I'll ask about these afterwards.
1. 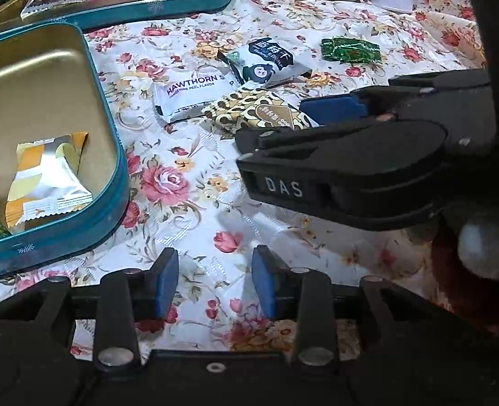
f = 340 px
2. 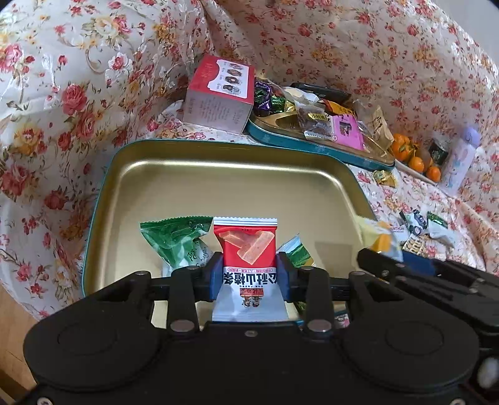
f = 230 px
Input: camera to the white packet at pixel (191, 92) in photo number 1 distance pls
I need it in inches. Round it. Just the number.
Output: 9
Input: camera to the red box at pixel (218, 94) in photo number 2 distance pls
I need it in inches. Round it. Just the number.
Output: 12
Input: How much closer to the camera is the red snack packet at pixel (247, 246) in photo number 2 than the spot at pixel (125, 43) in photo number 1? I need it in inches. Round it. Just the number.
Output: 5
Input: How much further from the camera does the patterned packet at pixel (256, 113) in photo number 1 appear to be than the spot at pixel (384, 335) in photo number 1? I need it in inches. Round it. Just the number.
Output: 5
